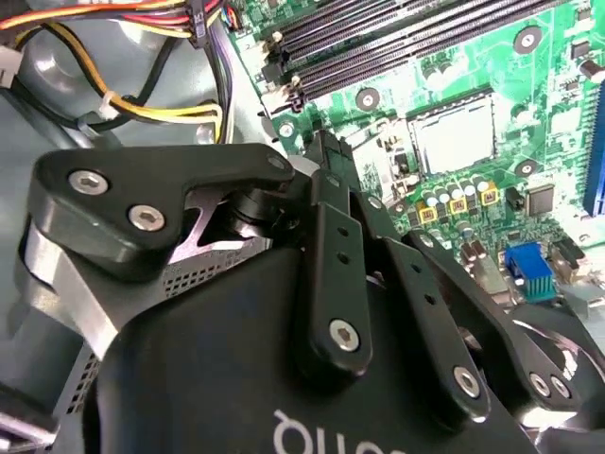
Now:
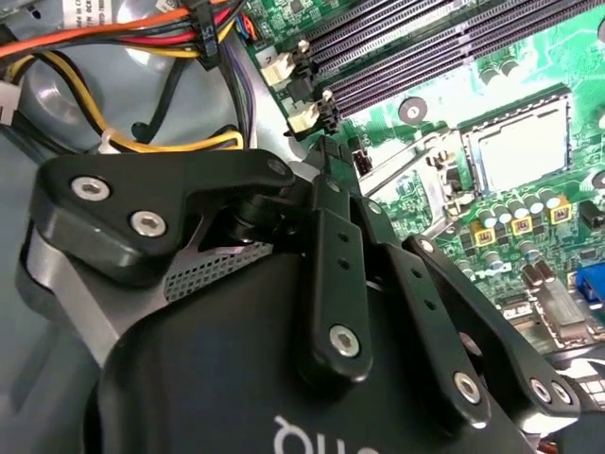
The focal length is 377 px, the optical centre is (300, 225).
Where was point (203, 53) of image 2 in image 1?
[194, 34]
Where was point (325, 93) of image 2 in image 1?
[294, 78]
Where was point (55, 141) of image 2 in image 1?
[49, 108]
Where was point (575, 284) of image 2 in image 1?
[504, 262]
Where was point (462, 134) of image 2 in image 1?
[408, 122]
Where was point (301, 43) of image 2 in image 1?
[275, 34]
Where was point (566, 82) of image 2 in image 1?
[491, 84]
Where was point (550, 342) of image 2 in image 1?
hidden
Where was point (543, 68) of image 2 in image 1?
[472, 71]
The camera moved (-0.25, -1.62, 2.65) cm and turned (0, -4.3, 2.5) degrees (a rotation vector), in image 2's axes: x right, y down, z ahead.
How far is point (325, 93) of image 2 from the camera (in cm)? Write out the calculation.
In image 1: (294, 78)
Lens distortion: small
Corrected for the turn = (294, 78) rotated by (0, 4.3, -2.5) degrees = (316, 78)
Shift in y = 78 - 93 = -15 px
Pixels from centre = 78 - 225 = -147 px
Depth = (focal length × move down - pixels from centre × move ahead) / shift = (377 × (-1.62) - (-147) × 2.65) / (-15) = (-610.74 - (-389.55)) / (-15) = -221.19 / (-15) = 14.7 cm
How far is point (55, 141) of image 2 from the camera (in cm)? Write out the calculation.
In image 1: (49, 108)
Lens distortion: small
Corrected for the turn = (49, 108) rotated by (0, 4.3, -2.5) degrees = (83, 123)
Shift in x = 83 - 55 = 28 px
Pixels from centre = 83 - 300 = -217 px
Depth = (focal length × move right - pixels from centre × move ahead) / shift = (377 × (-0.25) - (-217) × 2.65) / 28 = (-94.25 - (-575.05)) / 28 = 480.8 / 28 = 17.2 cm
